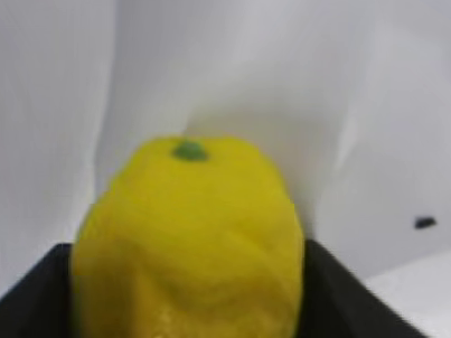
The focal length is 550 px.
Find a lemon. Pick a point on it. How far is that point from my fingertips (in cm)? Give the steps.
Where the fingertips would meet: at (184, 280), depth ≈ 12.1 cm
Lemon: at (187, 275), depth ≈ 9.6 cm
Forward = object depth - fingertip depth = 9.6 - 12.1 = -2.5 cm
Right of the fingertips ≈ 0.1 cm
Down from the fingertips ≈ -0.6 cm
Distance = √(forward² + right² + down²) = √((-2.5)² + 0.1² + (-0.6)²) = 2.6 cm
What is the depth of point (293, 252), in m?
0.11
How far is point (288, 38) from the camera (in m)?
0.11
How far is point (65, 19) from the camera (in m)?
0.13
